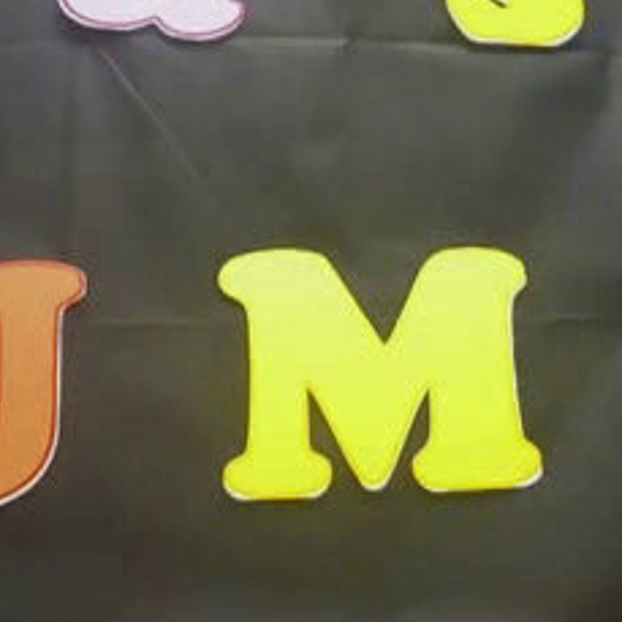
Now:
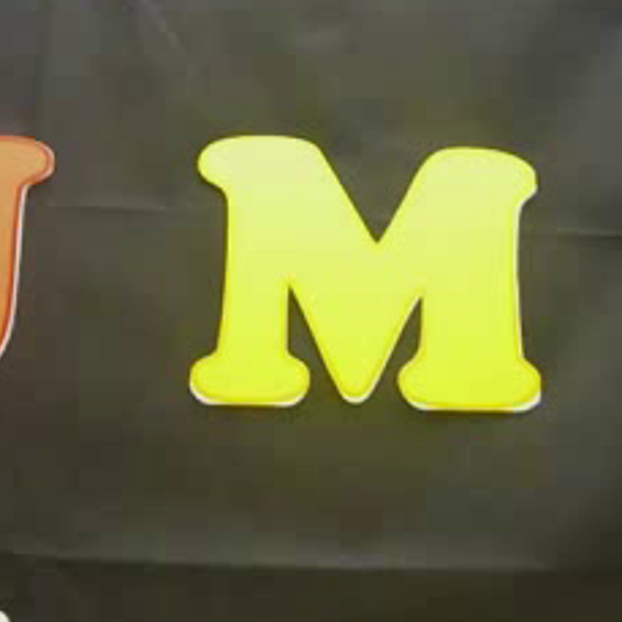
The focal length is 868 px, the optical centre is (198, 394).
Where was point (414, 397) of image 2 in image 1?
[427, 481]
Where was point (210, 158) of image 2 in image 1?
[229, 274]
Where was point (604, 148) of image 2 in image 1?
[585, 235]
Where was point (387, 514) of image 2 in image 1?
[410, 587]
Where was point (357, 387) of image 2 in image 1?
[375, 475]
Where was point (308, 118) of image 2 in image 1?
[314, 228]
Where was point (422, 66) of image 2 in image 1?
[415, 171]
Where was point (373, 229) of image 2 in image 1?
[380, 331]
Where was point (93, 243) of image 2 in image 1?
[126, 357]
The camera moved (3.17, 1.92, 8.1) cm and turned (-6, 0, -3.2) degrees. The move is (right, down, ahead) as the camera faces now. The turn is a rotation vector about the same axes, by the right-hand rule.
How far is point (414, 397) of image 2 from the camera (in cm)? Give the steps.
Match in image 1: (427, 481)
Lens distortion: too large to triangulate
Depth ≈ 78.2 cm
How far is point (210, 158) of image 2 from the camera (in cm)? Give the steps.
Match in image 1: (229, 274)
Lens distortion: too large to triangulate
Depth ≈ 79.2 cm
